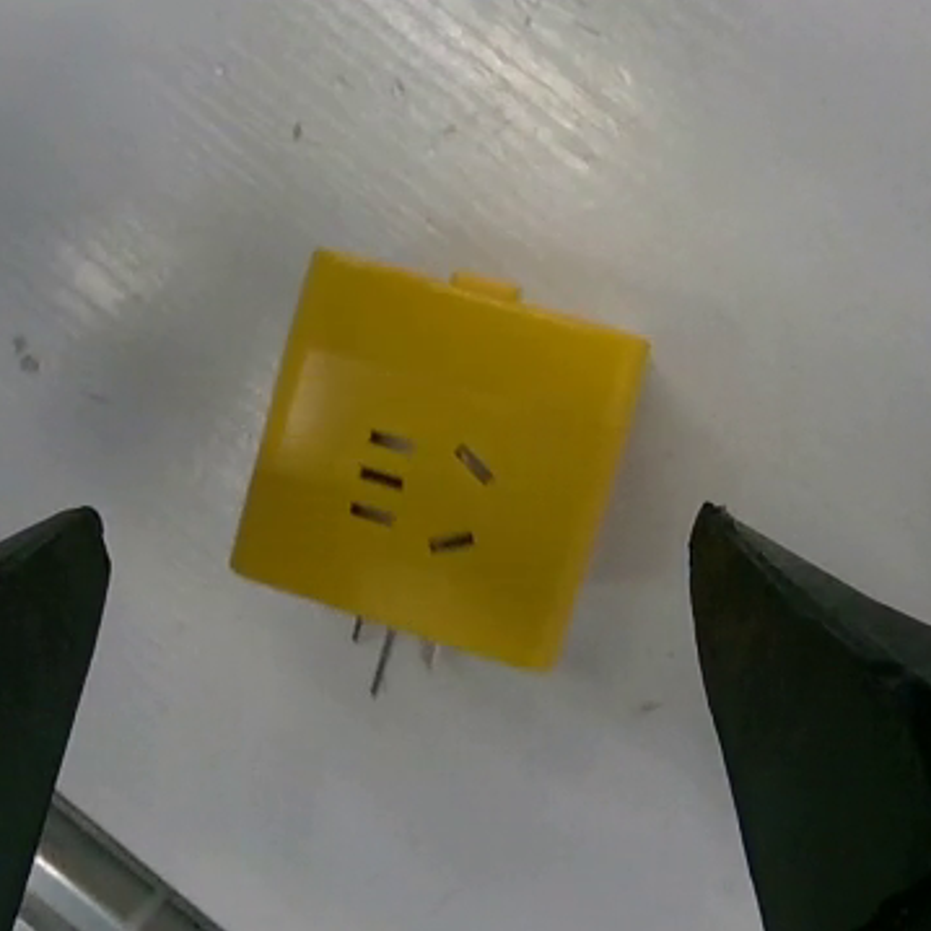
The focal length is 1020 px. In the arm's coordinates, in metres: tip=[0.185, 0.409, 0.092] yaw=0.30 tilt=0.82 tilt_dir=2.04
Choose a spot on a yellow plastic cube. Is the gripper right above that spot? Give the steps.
Yellow plastic cube: at (439, 457)
Spot straight below the gripper: (420, 515)
Error right in the image ≈ 0.003 m
Error up in the image ≈ 0.010 m
Image right, in the arm's axes = (cos(yaw), sin(yaw)) = (cos(0.30), sin(0.30)) = (0.955, 0.296)
Image up, in the arm's axes = (-sin(yaw), cos(yaw)) = (-0.296, 0.955)
Move = error right * image right + error up * image up = 0.003 * (0.955, 0.296) + 0.010 * (-0.296, 0.955) = (0.000, 0.010) m
Goal = tip + move = (0.185, 0.409) + (0.000, 0.010) = (0.185, 0.419) m
Distance to move = sqrt(0.000^2 + 0.010^2) = 0.010 m
Lined up (within 0.02 m)? 0.010 < 0.02, so yes
